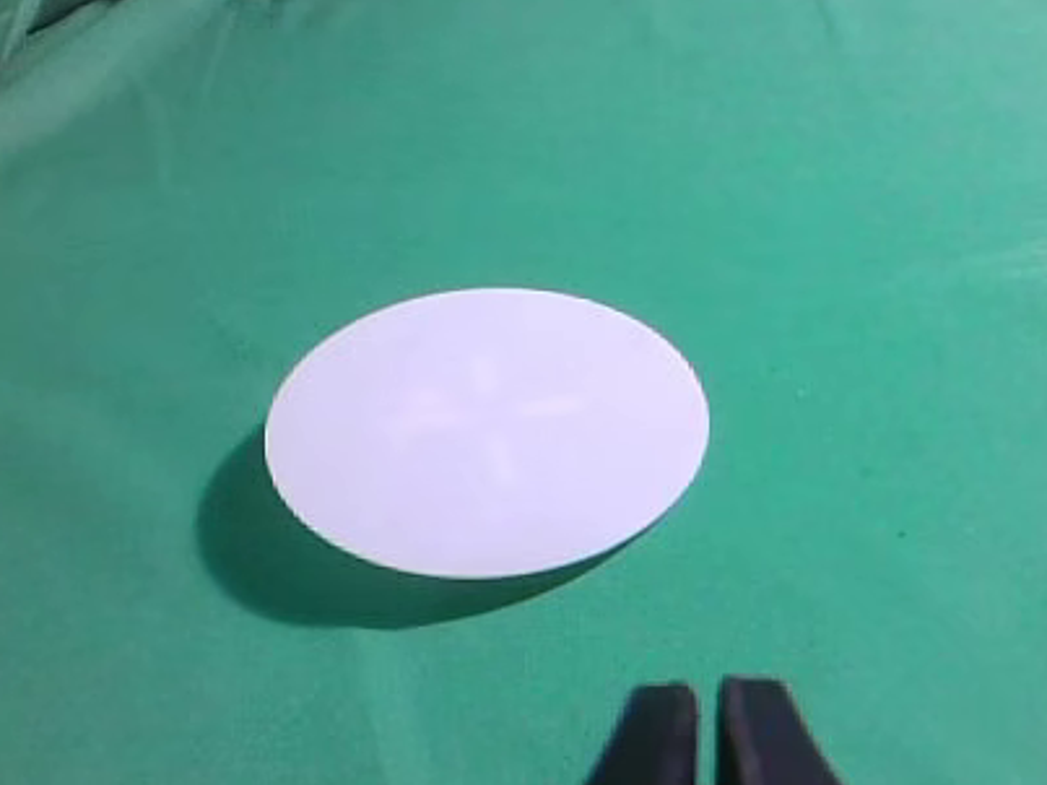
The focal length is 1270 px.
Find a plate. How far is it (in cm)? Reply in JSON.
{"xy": [487, 430], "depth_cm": 34.3}
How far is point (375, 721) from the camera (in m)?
0.281
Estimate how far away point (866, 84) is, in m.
0.491
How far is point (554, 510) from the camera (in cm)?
32.0
